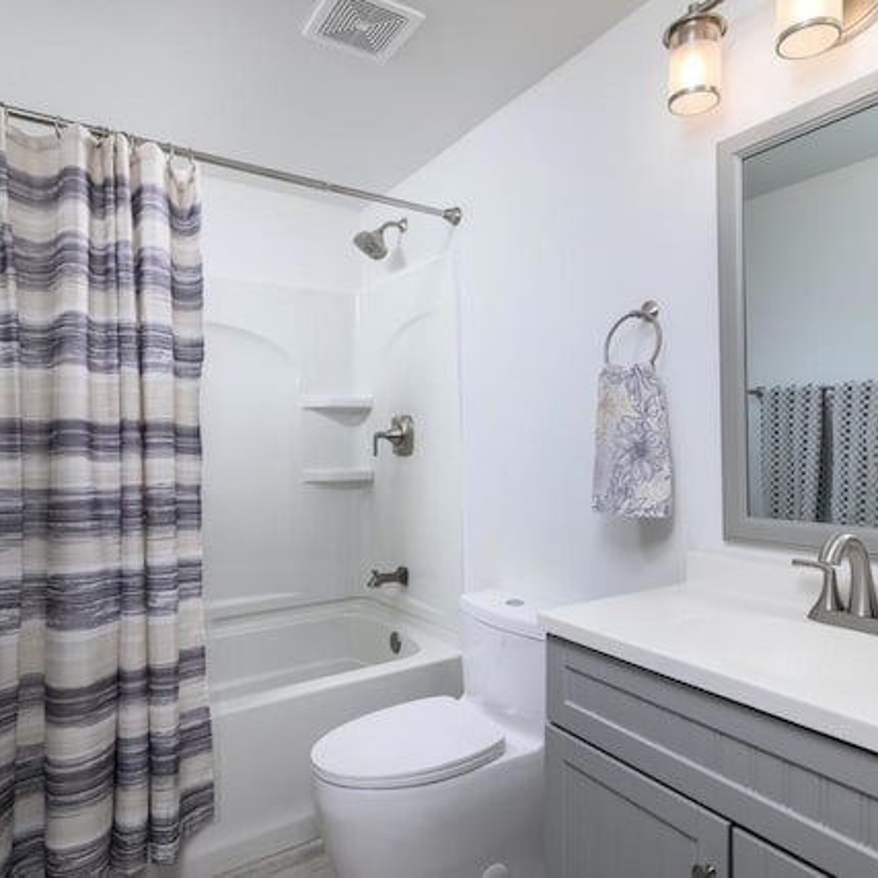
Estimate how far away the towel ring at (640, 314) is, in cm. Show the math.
Endpoints: (650, 299), (650, 364)
Physical size ≈ 16.7 cm
Size in pixels = 364 - 299 = 65 px
Focal length ≈ 610 px
Depth = focal length * physical size / size in pixels = 610 * 16.7 / 65 = 156.7 cm
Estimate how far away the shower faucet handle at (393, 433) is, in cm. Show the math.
Endpoints: (372, 436), (414, 435)
Physical size ≈ 18.4 cm
Size in pixels = sqrt((414 - 372)^2 + (436 - 435)^2) = 42 px
Depth = focal length * physical size / size in pixels = 610 * 18.4 / 42 = 267.2 cm
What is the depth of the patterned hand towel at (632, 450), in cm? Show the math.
Endpoints: (635, 363), (634, 518)
Physical size ≈ 38.5 cm
Size in pixels = sqrt((635 - 634)^2 + (518 - 363)^2) = 155 px
Depth = focal length * physical size / size in pixels = 610 * 38.5 / 155 = 151.5 cm
